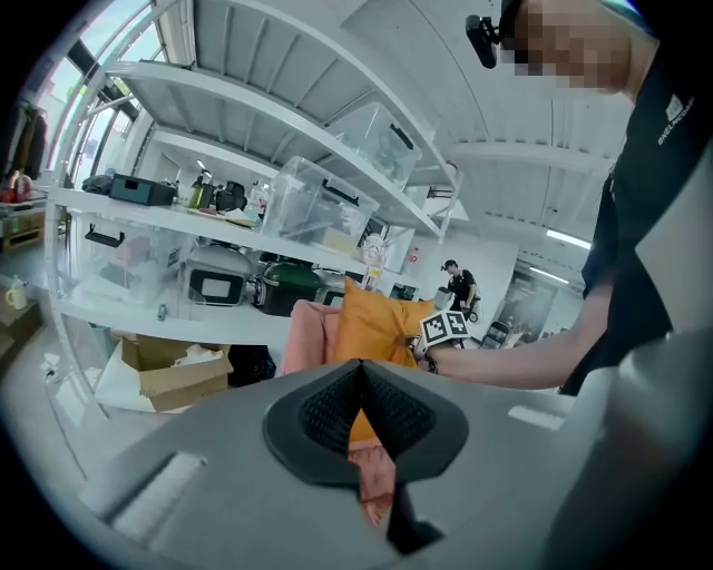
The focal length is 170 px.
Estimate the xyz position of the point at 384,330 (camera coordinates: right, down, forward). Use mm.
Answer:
(72, 143, 460)

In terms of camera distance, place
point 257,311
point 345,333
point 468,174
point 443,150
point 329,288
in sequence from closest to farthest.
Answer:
point 345,333 < point 257,311 < point 329,288 < point 443,150 < point 468,174

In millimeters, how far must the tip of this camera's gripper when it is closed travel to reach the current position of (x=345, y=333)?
363

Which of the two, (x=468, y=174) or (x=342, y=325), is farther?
(x=468, y=174)

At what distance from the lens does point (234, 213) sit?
22.15 inches

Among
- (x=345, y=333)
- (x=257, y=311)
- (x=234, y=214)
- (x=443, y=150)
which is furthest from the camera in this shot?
(x=443, y=150)

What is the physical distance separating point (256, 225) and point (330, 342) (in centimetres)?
53.9

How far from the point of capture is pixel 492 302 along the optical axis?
357.3cm

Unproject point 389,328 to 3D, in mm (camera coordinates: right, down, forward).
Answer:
(86, 142, 467)

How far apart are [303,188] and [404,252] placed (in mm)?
1336

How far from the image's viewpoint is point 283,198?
1.726 ft

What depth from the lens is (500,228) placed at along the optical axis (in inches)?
122.77

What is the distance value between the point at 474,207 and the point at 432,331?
3.693 metres

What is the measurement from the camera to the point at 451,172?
1.068m

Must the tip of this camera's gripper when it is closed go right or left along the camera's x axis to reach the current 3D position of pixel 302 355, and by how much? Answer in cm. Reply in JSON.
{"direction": "left", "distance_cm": 16.7}

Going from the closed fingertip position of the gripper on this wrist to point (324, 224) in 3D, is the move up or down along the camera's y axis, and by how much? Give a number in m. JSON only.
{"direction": "up", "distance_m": 0.280}

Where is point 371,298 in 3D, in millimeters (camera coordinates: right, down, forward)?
(35, 56, 486)

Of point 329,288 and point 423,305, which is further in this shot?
point 329,288

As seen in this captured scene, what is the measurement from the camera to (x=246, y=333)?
23.09 inches

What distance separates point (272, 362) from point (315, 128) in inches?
46.90

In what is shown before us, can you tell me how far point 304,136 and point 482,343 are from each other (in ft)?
16.750

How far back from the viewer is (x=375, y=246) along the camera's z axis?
0.875 metres

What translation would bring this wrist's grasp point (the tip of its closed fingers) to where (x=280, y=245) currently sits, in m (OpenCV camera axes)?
(-0.286, -0.174, 0.442)

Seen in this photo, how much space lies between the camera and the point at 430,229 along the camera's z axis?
44.87 inches

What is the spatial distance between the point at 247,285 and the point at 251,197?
53.8cm

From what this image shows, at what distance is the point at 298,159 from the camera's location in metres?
0.476

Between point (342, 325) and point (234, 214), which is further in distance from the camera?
point (234, 214)
